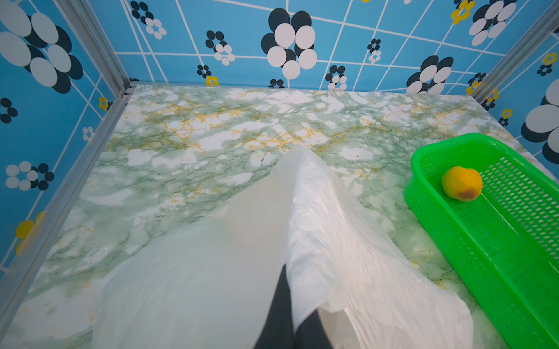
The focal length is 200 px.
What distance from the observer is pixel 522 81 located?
2.052 ft

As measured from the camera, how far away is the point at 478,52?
627mm

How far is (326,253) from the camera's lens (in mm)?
86

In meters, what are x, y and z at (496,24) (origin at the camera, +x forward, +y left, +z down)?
(0.568, -0.599, -0.374)

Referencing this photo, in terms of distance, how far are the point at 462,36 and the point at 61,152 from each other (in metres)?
1.04

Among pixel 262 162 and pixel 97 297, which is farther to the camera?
pixel 262 162

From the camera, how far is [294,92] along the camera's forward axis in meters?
0.59

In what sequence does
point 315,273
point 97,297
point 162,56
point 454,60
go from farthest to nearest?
1. point 454,60
2. point 162,56
3. point 97,297
4. point 315,273

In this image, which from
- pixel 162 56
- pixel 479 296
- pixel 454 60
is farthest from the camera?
pixel 454 60

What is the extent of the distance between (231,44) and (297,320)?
0.59 m

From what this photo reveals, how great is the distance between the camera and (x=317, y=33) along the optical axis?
528 millimetres

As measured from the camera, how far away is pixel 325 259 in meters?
0.08

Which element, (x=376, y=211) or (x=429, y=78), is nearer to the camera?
(x=376, y=211)

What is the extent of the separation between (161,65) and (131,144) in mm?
245

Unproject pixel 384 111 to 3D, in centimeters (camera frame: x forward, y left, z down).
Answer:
(58.8, -27.7, -14.0)

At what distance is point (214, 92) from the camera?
0.54 m

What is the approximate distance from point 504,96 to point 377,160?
0.60 meters

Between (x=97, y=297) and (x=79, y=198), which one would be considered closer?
(x=97, y=297)

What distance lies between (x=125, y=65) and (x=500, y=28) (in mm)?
1069

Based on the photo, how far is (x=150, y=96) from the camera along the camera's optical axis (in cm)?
49.9

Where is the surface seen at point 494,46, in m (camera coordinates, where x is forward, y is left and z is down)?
(0.615, -0.642, -0.341)

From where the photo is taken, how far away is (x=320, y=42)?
0.54 m
